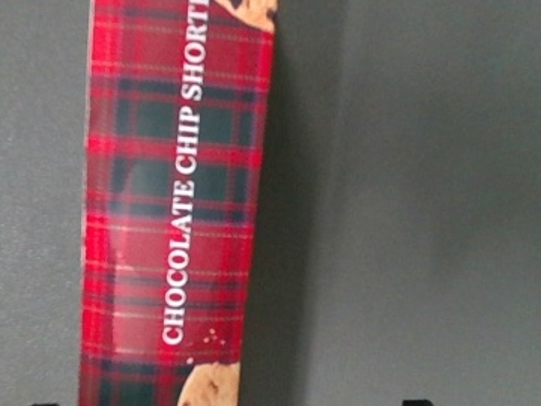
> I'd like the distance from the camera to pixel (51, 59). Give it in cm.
20.0
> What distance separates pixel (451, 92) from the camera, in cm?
21.6
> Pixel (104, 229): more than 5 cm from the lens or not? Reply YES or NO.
YES
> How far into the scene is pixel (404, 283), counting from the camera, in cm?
22.2
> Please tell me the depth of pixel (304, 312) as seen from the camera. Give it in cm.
21.9
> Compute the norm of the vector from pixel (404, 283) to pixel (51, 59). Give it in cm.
15.1
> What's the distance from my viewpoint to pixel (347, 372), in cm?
22.3
